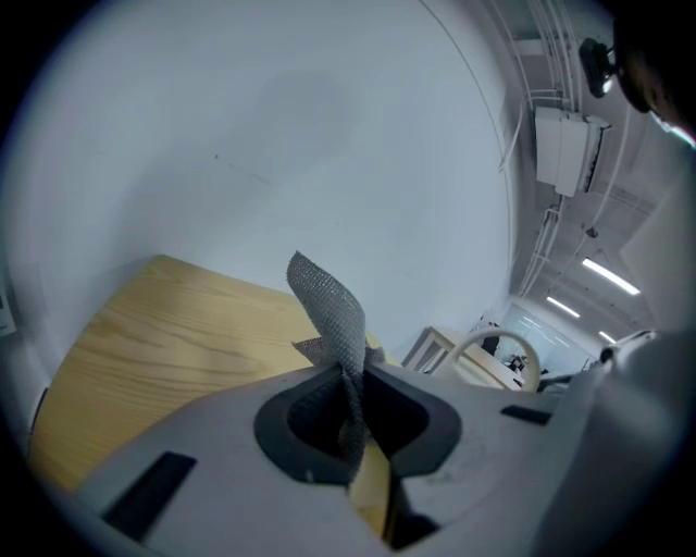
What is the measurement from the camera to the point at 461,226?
2.568 feet

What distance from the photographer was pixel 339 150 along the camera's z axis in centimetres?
34.9

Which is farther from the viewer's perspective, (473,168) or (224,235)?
(473,168)

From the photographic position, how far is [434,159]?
0.497 meters

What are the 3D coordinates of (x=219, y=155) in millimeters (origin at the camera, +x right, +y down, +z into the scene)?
(-263, -255, 232)

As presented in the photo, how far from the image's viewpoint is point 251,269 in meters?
0.375

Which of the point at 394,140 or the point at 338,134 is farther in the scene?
the point at 394,140

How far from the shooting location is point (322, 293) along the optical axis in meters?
0.094

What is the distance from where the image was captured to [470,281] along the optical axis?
1212 millimetres

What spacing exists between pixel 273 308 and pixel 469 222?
1077 millimetres

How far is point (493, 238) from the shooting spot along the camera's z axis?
3.797 ft

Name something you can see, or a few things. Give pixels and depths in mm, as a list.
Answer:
- cloth (333, 309): 93 mm

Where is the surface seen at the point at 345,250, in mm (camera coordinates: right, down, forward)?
(-9, -89, 493)

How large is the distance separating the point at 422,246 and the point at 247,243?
2.149ft

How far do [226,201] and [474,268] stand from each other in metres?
1.561

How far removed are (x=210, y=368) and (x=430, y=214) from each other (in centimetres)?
78.4

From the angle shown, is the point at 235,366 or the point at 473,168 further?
the point at 473,168

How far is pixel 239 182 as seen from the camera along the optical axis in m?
0.280
